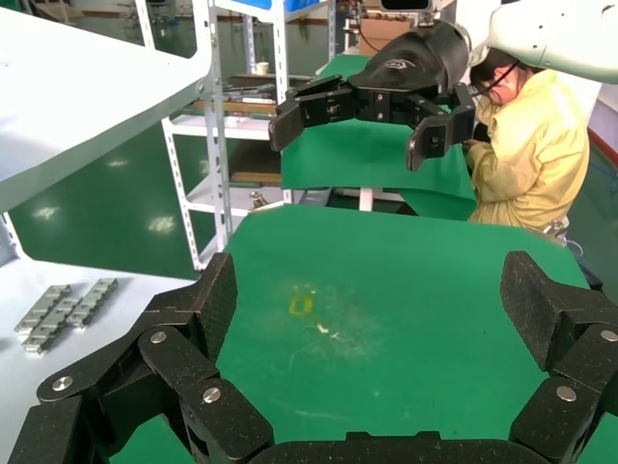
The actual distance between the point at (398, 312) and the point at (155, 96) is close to forty-three centimetres.
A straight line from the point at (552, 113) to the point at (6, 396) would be one hundred fifty-eight centimetres long.
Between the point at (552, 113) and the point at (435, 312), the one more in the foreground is the point at (435, 312).
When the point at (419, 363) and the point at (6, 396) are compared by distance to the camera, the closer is the point at (419, 363).
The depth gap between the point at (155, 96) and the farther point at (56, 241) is one hundred eighty-six centimetres.
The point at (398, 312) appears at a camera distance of sixty centimetres.
